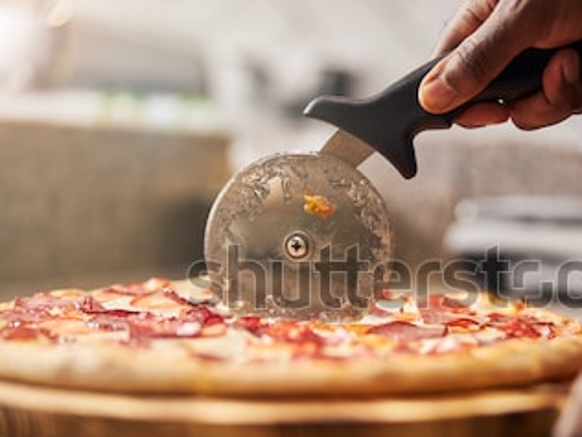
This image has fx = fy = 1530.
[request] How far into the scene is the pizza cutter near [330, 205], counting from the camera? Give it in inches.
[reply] Approximately 30 inches.
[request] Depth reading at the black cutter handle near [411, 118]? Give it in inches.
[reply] Approximately 31 inches.
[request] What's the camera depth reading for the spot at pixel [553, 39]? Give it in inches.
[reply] Approximately 33 inches.
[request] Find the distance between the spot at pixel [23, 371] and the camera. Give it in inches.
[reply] Approximately 25 inches.
